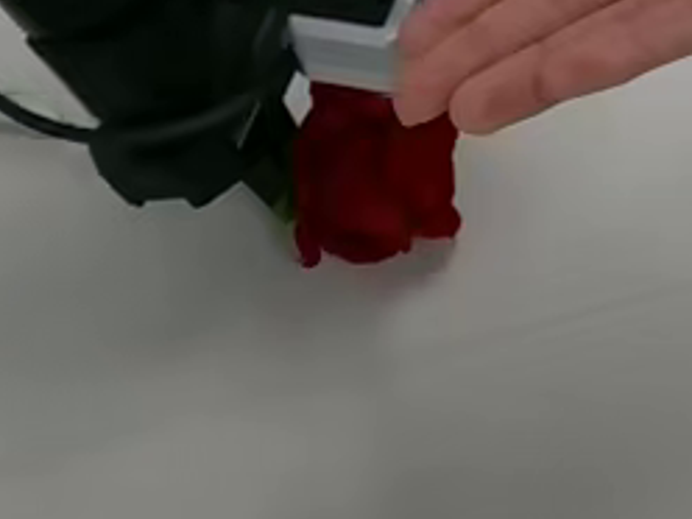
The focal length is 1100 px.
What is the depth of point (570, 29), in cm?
30.1
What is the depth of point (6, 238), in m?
0.501
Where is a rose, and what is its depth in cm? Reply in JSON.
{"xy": [355, 179], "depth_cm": 44.0}
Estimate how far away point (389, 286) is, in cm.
46.5
